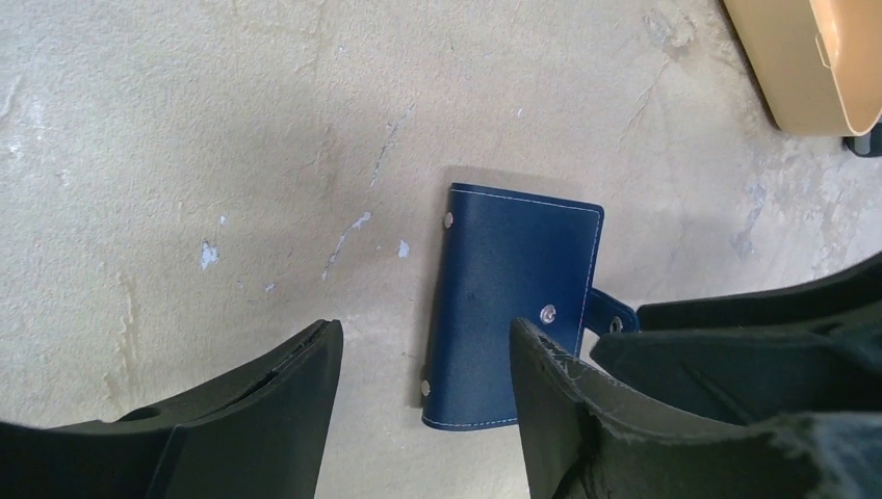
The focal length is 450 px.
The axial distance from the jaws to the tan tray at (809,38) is 6.5 inches.
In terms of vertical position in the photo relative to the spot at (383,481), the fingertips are further up.
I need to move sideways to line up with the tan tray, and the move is 8.0 inches right.
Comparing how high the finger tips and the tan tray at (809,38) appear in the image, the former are lower.
